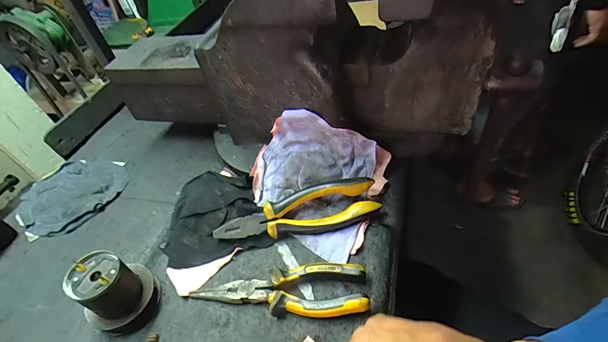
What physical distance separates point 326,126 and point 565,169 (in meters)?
1.46

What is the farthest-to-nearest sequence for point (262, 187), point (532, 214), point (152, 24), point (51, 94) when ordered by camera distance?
point (532, 214), point (152, 24), point (51, 94), point (262, 187)

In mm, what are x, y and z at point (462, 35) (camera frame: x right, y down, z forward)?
(152, -130, 303)

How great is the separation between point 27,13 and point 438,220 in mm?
1532

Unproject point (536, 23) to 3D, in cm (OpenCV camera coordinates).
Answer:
(63.9, -40.3, 86.6)

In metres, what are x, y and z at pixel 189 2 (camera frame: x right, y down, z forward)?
(-0.389, -0.573, 1.077)

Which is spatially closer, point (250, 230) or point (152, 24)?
point (250, 230)

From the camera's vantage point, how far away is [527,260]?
4.005 feet

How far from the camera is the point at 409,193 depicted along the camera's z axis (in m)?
1.43

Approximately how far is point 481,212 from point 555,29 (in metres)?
0.78

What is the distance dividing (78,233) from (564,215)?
152.5 cm

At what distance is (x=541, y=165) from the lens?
1.36m

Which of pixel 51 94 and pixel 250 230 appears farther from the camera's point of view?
pixel 51 94

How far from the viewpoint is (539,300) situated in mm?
1047

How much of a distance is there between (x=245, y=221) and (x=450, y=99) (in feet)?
0.92

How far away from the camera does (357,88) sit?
1.239ft

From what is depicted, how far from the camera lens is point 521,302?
41.66 inches

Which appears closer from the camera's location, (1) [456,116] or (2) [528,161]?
(1) [456,116]

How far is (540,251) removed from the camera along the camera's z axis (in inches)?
48.07

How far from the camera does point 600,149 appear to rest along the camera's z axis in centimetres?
126.3

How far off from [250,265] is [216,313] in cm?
6.3

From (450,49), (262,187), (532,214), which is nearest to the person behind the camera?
(450,49)

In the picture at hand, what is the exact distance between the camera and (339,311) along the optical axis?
30.6cm
